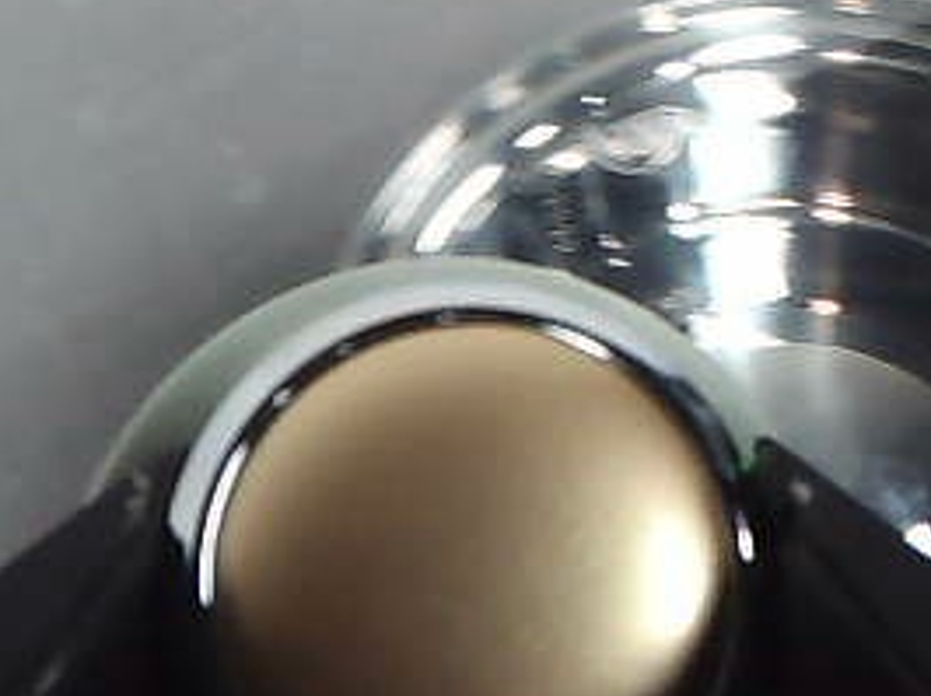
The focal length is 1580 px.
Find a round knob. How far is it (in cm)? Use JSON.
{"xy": [477, 540], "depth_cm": 10.8}
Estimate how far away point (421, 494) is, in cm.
10.9
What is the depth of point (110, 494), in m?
0.119
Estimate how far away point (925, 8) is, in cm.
19.0
